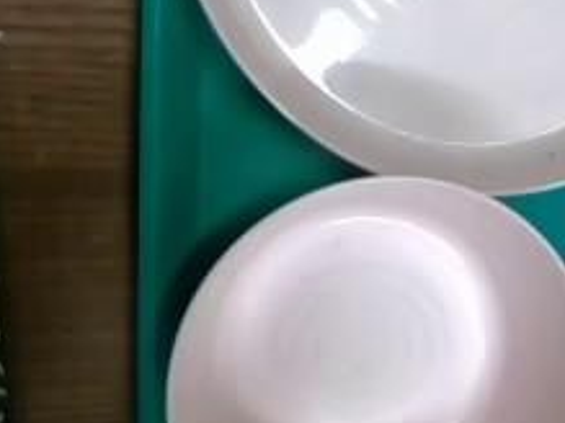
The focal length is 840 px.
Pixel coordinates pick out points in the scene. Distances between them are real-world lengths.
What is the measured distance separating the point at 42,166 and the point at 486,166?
0.133 m

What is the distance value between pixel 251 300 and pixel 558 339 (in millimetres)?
92

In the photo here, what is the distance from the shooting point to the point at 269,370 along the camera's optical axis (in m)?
0.261

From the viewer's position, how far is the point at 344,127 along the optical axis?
0.253m

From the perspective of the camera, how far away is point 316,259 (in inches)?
10.16

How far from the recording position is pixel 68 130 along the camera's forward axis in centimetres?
25.9

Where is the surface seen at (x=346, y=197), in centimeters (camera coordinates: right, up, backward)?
(1.9, 0.4, -23.9)

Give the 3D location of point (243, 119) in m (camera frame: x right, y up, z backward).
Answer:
(-0.011, 0.027, -0.260)

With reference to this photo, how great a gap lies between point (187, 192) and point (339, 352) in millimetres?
69

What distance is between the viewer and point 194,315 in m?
0.226

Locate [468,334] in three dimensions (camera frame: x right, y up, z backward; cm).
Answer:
(6.1, -4.0, -26.7)

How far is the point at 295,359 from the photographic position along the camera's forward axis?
263mm

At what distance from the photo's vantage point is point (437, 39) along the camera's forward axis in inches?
10.16

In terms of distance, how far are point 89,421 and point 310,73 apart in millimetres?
128

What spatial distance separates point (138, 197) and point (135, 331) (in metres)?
0.042

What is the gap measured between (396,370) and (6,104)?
0.142 metres

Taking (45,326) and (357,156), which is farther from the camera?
(45,326)

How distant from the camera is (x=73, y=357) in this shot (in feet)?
0.876

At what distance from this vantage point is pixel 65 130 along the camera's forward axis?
0.849 feet
